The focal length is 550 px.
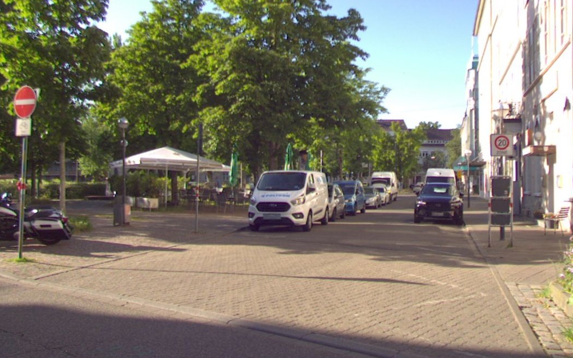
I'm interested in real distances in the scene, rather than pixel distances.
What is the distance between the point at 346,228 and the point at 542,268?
8837 mm

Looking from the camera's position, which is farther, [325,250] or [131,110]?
[131,110]

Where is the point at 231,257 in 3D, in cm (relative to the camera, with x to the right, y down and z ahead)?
(-105, 147, 1066)

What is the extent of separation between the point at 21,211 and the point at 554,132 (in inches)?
676

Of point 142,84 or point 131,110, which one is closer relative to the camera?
point 142,84

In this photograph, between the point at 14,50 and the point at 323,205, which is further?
the point at 323,205

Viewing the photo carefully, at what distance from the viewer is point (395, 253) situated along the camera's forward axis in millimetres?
11116

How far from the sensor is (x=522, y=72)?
83.7 feet

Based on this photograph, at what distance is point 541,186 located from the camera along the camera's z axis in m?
22.1

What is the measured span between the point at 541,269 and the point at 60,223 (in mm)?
9985

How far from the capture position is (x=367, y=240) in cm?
1385

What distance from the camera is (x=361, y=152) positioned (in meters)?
49.5

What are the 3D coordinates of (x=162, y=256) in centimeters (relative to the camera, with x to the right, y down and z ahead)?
(-243, 148, 1098)

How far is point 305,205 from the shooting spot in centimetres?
1691

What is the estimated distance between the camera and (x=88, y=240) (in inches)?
516

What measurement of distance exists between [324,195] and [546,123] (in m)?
8.64

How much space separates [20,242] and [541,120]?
19.4 meters

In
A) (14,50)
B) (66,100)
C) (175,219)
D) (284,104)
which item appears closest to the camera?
(14,50)

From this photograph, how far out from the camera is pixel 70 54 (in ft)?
46.4

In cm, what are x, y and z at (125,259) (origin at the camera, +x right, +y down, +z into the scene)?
(-304, 149, 1053)

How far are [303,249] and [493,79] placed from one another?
35435 mm

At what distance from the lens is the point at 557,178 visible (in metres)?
19.4

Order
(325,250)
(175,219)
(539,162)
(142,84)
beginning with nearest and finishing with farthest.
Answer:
(325,250)
(175,219)
(539,162)
(142,84)
